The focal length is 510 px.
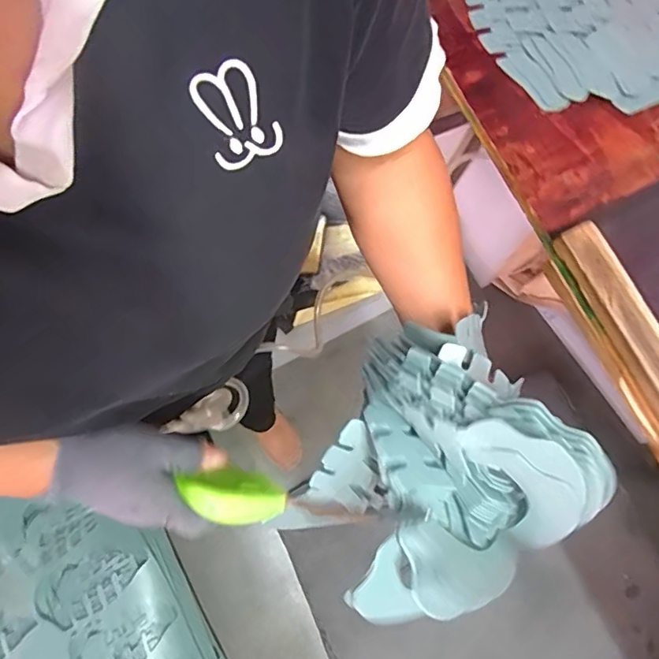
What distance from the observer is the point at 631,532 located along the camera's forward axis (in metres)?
1.262

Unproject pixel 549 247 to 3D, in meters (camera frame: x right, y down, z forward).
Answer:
(0.207, -0.078, 0.484)

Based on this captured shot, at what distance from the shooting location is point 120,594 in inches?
37.94

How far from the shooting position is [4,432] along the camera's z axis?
10.41 inches

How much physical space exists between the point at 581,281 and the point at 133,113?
0.405 metres

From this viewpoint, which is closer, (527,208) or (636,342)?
(636,342)

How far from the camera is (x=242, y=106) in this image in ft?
0.665

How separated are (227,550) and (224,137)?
1.203 m

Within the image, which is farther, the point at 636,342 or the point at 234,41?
the point at 636,342

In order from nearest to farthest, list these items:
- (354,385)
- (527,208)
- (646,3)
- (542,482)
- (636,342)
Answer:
(542,482), (636,342), (527,208), (646,3), (354,385)

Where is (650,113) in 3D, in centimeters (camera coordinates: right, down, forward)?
(32.6, -22.0, 52.2)

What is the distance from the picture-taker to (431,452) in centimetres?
38.4

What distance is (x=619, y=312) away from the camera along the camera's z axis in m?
0.442

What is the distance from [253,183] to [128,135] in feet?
0.181

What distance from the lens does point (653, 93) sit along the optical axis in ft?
1.718

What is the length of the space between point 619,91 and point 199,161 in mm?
492

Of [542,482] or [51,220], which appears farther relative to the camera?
[542,482]

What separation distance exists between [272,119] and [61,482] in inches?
10.62

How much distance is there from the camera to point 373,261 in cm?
42.7

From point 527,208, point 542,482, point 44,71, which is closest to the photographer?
point 44,71

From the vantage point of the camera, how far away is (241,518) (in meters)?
0.342

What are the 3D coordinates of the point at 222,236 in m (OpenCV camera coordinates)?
(-0.049, -0.043, 0.237)

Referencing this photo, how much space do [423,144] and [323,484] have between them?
0.880ft
